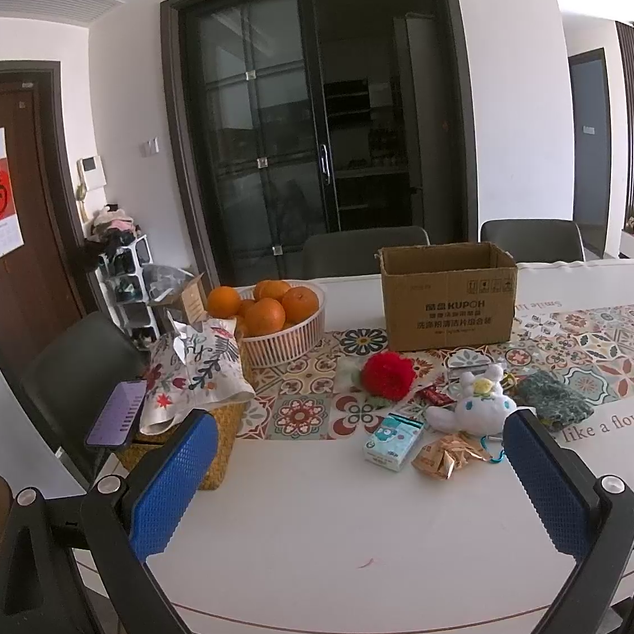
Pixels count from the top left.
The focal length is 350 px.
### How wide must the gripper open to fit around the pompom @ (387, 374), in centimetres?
7.5 cm.

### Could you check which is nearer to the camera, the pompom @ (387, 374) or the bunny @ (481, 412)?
The bunny.

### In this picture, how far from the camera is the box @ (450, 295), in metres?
0.560 m.

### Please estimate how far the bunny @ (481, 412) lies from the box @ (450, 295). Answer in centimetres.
21.7 cm.

